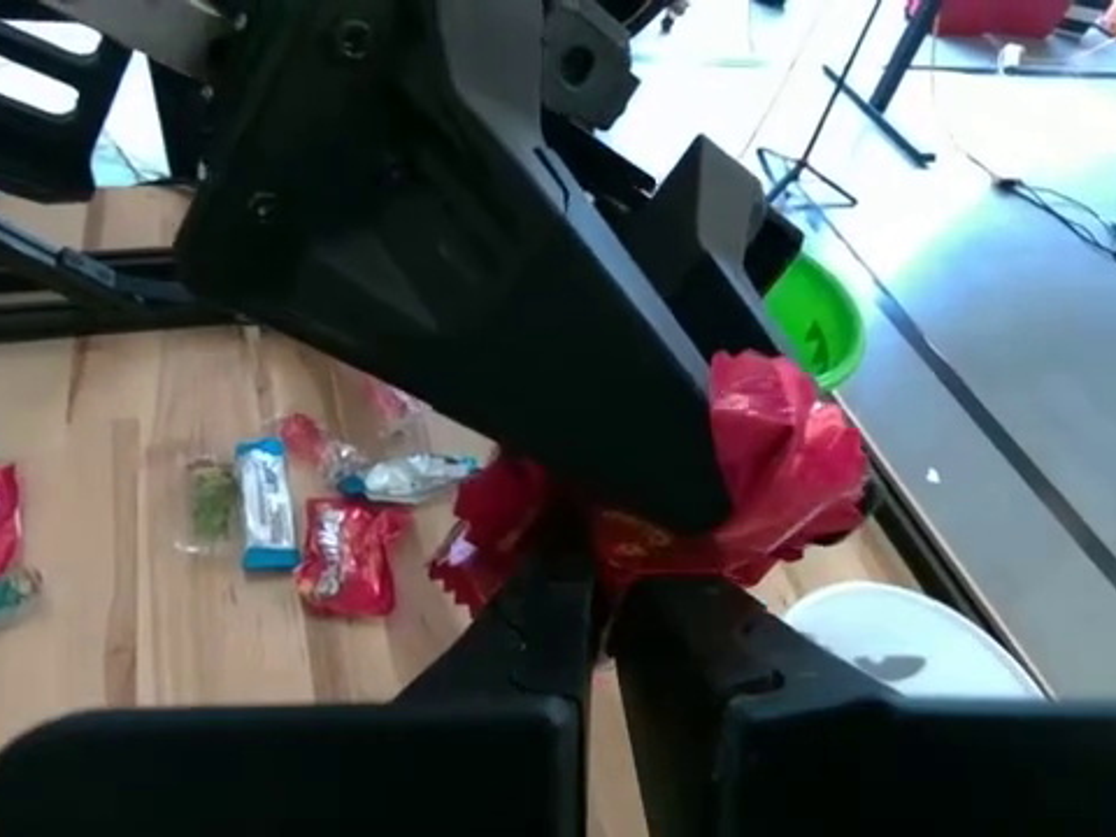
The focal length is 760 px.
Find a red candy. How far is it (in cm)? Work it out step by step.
Pixel: (347, 589)
Opposite edges: (341, 614), (356, 504)
Size in pixels = √((356 - 341)² + (614 - 504)²) = 111 px
Actual size ≈ 7.0 cm
Depth = focal length · actual size / size in pixels = 760 · 7.0 / 111 = 47.9 cm
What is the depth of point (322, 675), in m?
0.415
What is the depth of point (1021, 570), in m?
1.665
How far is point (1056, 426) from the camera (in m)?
2.006
